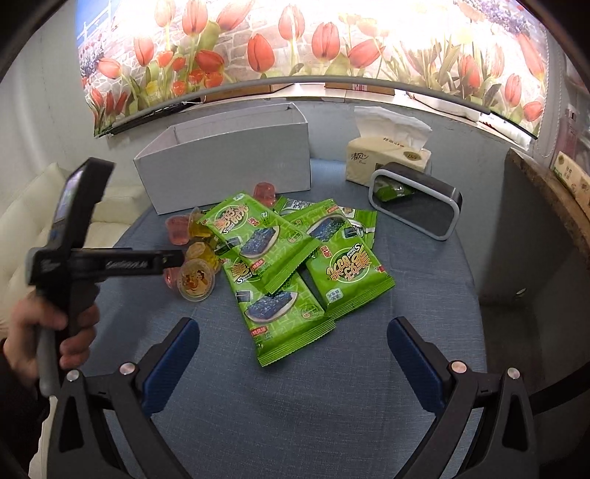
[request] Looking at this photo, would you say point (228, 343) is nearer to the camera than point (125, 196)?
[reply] Yes
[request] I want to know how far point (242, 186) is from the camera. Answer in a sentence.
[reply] Measured from the camera, point (242, 186) is 0.355 m away.
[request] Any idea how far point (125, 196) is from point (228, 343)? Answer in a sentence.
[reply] The real-world distance between point (125, 196) and point (228, 343) is approximately 0.858 m.
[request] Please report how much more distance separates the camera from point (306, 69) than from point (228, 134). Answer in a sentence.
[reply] Subtracting the depth of point (228, 134) from that of point (306, 69) gives 0.075 m.
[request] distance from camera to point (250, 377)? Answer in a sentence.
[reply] Looking through the camera, point (250, 377) is about 0.183 m away.
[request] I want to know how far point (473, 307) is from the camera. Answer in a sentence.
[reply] In camera coordinates, point (473, 307) has a depth of 0.201 m.
